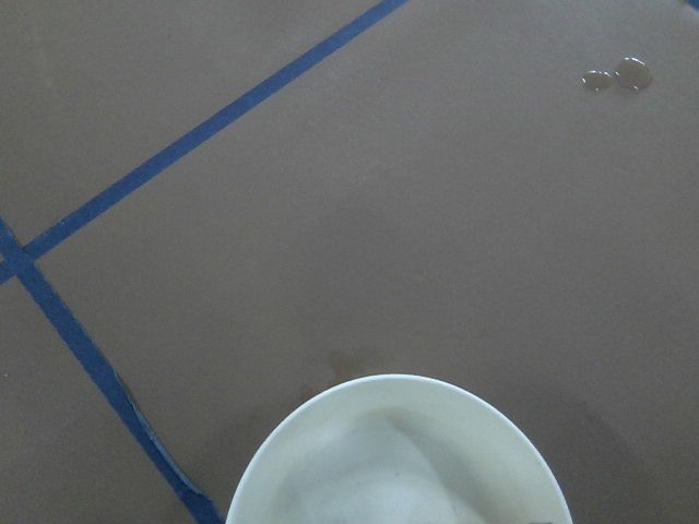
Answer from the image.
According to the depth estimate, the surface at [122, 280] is 24 cm from the camera.
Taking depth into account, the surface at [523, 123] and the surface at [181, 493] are 25 cm apart.
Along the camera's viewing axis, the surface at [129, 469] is 22 cm out.
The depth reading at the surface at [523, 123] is 28 cm.
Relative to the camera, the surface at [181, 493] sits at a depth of 21 cm.
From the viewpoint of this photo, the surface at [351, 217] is 26 cm away.
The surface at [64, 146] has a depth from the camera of 26 cm.
